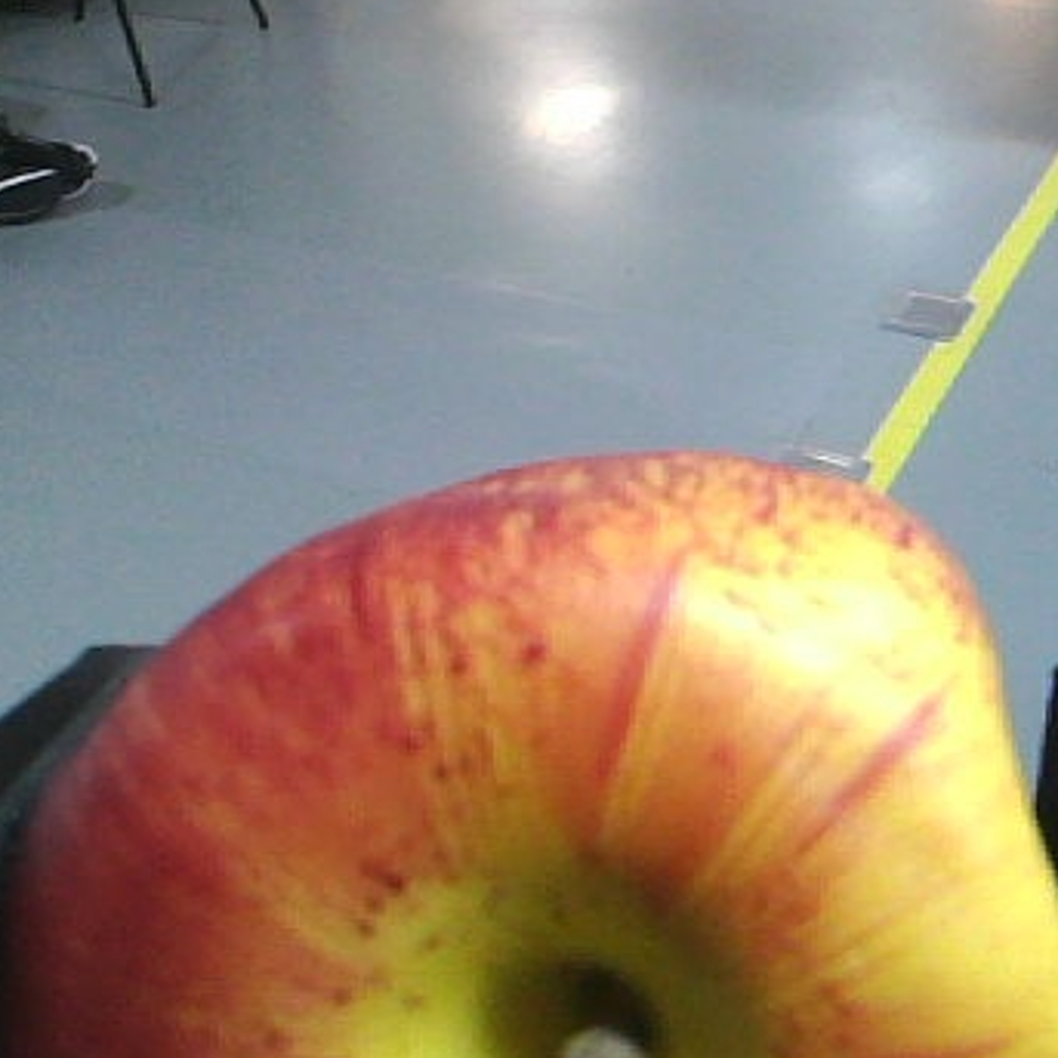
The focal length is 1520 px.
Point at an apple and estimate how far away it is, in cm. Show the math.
Position in the image: (569, 818)
Edge pixels: (35, 812), (1028, 812)
Span in the image = 1028 - 35 = 993 px
True span ≈ 6.0 cm
Distance from the camera = focal length × true span / span in the image = 1520 × 6.0 / 993 = 9.2 cm
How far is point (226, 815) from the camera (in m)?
0.087
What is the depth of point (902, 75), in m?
3.109
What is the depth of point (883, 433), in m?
2.073
